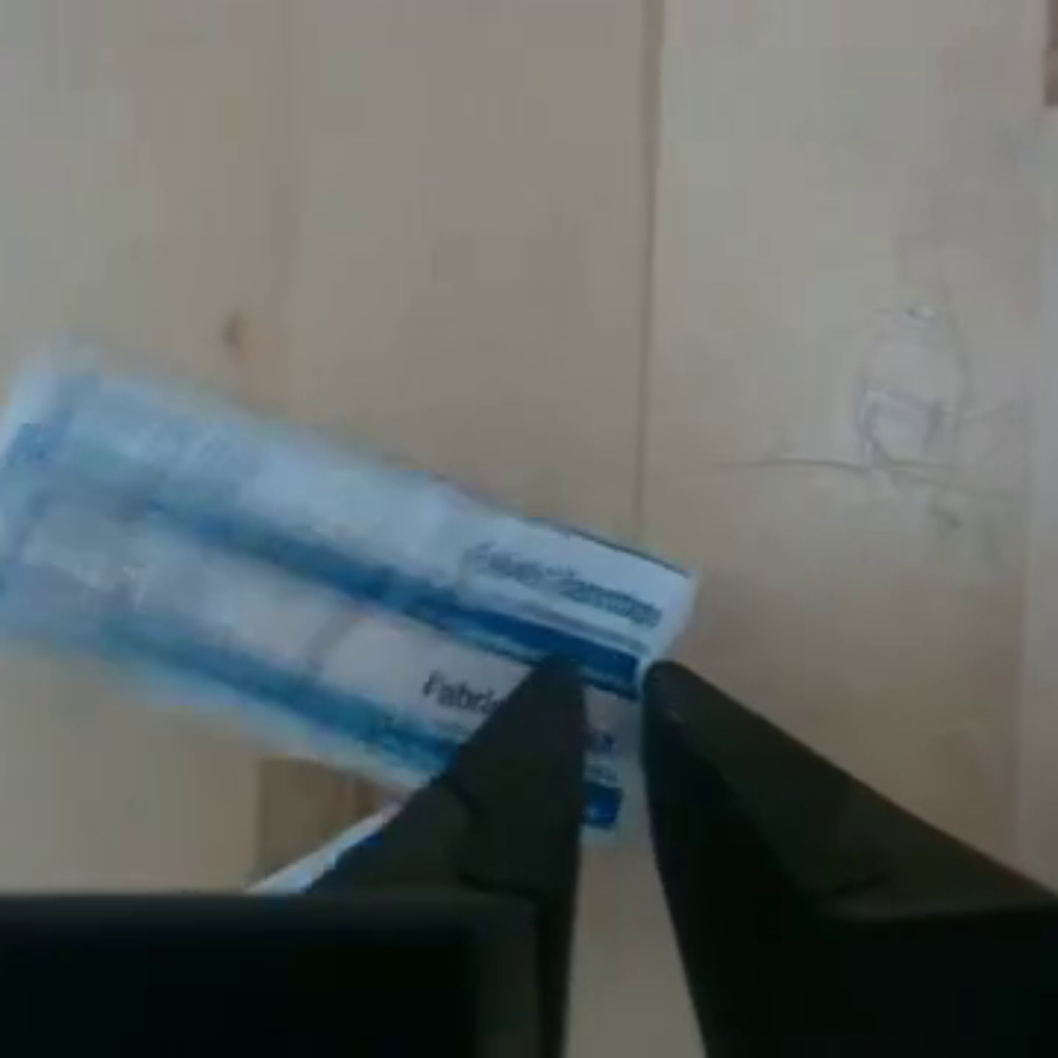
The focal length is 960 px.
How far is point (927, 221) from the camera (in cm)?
10.7
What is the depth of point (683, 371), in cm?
10.8
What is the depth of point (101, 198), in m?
0.114
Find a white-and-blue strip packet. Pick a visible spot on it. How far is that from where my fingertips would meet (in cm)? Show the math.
Where the fingertips would meet: at (617, 697), depth ~ 10.9 cm
White-and-blue strip packet: at (289, 601), depth ~ 11.1 cm
Ahead = object depth - fingertip depth = 11.1 - 10.9 = 0.2 cm
Right of the fingertips ~ -3.8 cm
Down from the fingertips ~ -1.1 cm
Distance = sqrt(ahead**2 + right**2 + down**2) = sqrt(0.2**2 + (-3.8)**2 + (-1.1)**2) = 4.0 cm
